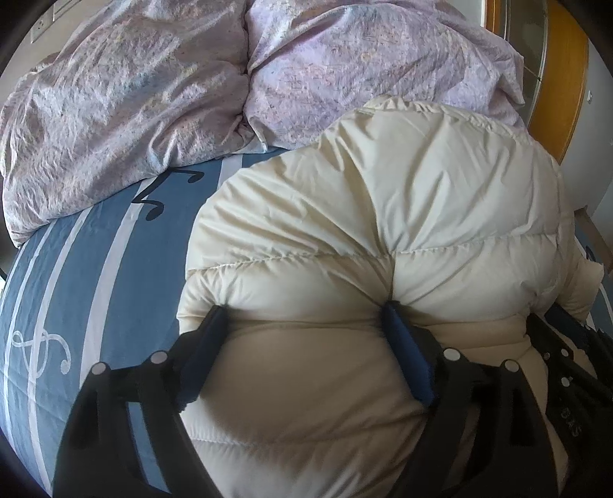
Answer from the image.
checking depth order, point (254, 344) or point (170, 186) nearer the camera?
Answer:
point (254, 344)
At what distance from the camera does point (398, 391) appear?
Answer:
7.8 centimeters
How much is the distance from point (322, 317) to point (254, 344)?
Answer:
3.3 centimeters
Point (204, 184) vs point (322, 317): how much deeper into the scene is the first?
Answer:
15.6 centimeters
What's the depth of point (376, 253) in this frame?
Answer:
10.3 centimeters
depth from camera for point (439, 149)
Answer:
8.6 centimeters
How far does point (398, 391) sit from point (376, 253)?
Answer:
6.1 centimeters
